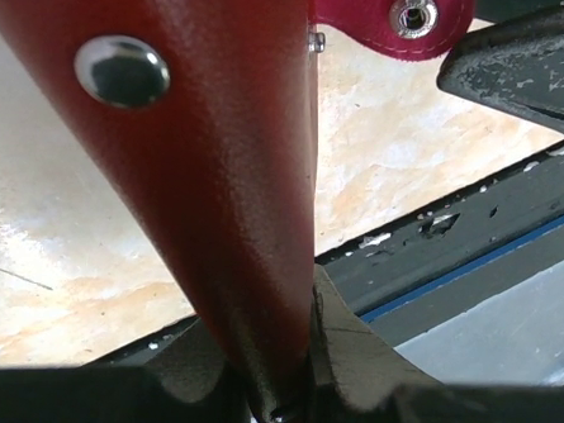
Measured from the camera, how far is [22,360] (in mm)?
181

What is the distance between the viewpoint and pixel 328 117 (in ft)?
0.515

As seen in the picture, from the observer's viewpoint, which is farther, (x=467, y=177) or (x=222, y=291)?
(x=467, y=177)

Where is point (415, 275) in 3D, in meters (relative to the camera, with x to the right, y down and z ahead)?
(0.064, 0.031, 0.262)

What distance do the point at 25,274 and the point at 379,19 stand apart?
114mm

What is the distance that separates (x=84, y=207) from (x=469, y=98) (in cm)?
9.7

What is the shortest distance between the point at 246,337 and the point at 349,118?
3.98 inches

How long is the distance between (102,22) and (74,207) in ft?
0.363

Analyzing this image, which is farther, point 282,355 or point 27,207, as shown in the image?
point 27,207

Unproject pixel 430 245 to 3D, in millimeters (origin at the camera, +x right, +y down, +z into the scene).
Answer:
(67, 15, 246)

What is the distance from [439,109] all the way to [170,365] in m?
0.129

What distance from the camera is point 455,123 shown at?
0.187 metres

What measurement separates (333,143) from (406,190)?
51 mm

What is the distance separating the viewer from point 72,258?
15.5 cm

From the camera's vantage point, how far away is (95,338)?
18.9 cm

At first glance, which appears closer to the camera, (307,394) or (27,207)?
(307,394)

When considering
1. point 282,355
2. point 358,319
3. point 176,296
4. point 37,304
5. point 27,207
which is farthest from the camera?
point 176,296

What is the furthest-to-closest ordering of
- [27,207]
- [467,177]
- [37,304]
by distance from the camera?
[467,177]
[37,304]
[27,207]

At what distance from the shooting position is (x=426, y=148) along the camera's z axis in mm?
191

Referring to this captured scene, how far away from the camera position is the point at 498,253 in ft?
0.918

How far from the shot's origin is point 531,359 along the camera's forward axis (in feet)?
1.668

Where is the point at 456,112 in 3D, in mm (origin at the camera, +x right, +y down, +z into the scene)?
(58, -33, 182)

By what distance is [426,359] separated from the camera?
0.358 meters
